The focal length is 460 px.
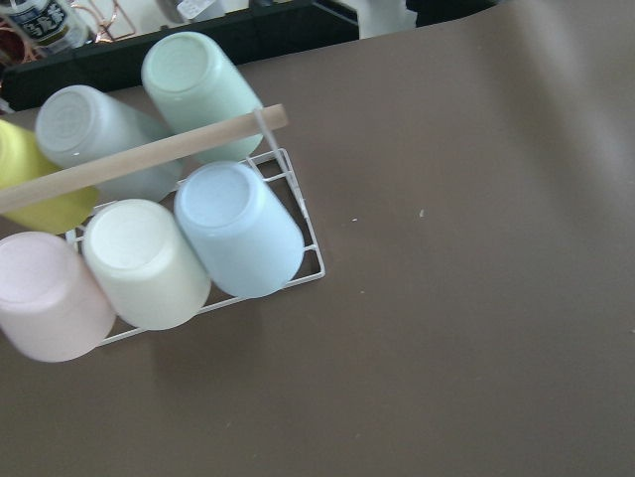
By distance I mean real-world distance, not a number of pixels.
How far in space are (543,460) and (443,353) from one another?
11.1cm

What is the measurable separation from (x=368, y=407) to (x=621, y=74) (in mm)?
402

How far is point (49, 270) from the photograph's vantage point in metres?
0.28

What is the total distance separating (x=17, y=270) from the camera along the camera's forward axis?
27.8 centimetres

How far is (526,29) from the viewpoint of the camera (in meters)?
0.47

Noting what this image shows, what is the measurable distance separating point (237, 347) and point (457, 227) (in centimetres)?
22.8

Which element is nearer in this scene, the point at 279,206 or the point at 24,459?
the point at 279,206

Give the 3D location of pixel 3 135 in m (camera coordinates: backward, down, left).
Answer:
(-0.311, -0.071, 0.213)

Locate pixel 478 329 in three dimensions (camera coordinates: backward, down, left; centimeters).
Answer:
(-39.8, 7.6, -13.9)

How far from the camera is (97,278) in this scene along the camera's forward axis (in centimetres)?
28.0

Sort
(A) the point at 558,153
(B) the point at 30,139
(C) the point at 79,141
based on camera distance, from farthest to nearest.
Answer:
(A) the point at 558,153 > (B) the point at 30,139 > (C) the point at 79,141

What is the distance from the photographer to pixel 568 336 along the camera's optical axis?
390 mm

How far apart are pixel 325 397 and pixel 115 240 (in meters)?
0.22

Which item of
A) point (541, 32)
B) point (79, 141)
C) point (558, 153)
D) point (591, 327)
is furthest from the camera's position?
point (541, 32)

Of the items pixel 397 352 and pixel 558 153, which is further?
pixel 558 153

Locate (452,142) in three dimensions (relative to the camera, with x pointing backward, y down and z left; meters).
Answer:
(-0.447, -0.095, -0.131)

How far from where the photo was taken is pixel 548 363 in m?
0.39

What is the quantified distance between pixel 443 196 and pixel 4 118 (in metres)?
0.48

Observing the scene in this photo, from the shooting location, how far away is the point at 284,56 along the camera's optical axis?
1.622ft

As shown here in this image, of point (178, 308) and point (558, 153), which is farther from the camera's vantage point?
point (558, 153)

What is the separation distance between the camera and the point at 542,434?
0.37 m

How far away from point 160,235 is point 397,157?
0.831ft

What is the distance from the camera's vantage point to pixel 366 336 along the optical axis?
1.332 ft
